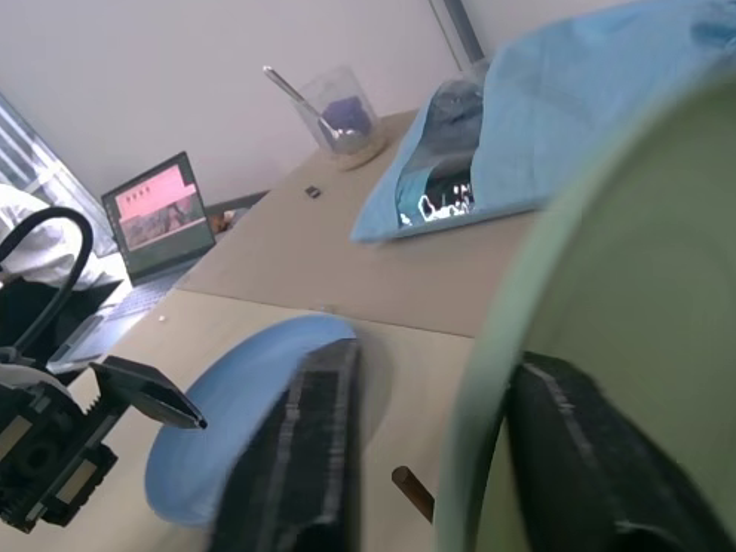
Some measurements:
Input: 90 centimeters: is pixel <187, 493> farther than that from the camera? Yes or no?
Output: No
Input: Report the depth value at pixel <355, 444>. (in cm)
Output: Approximately 6.9 centimeters.
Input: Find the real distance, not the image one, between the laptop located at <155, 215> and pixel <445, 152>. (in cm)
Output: About 67.1 centimeters, straight-line.
